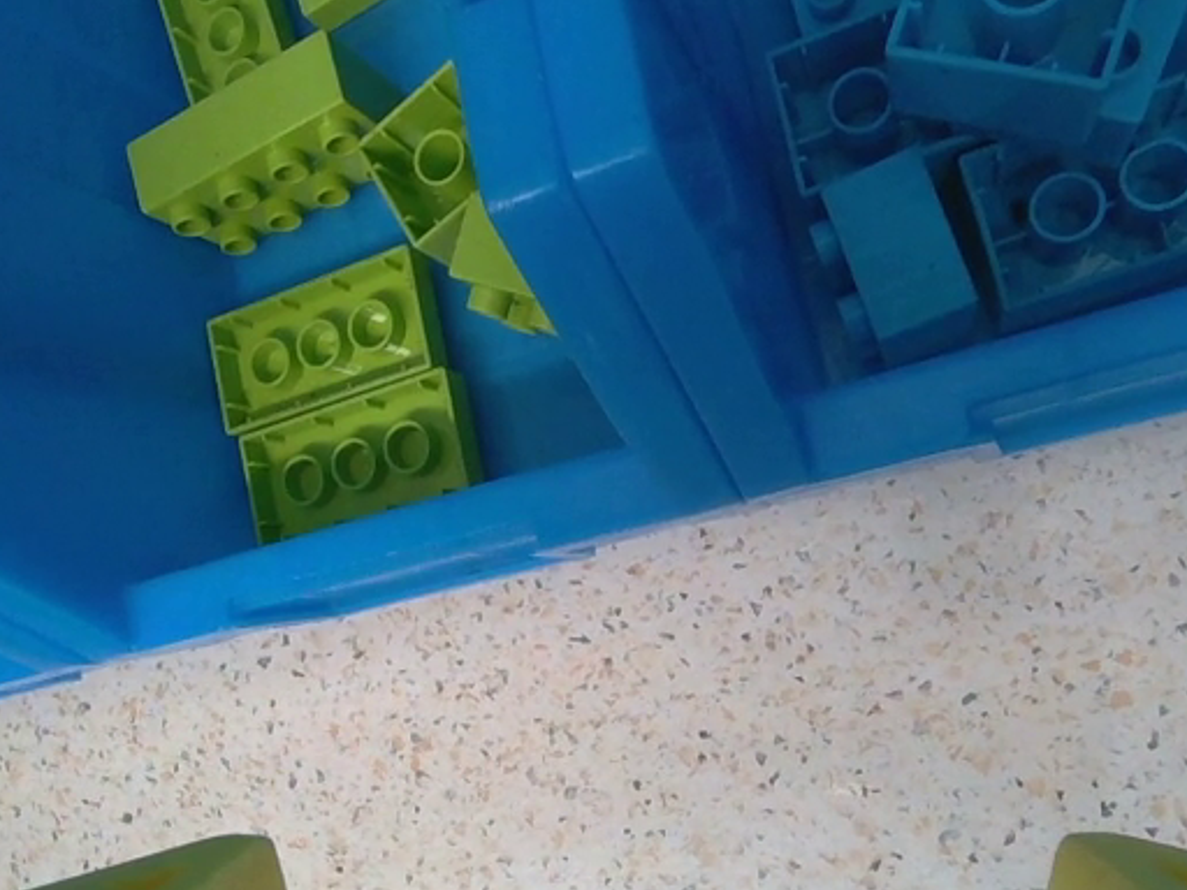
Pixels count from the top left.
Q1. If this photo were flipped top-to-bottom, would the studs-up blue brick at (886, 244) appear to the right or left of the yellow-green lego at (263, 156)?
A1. Right

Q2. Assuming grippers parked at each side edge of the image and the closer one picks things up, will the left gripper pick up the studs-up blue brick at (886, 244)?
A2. No

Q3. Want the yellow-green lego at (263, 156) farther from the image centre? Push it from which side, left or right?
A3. Right

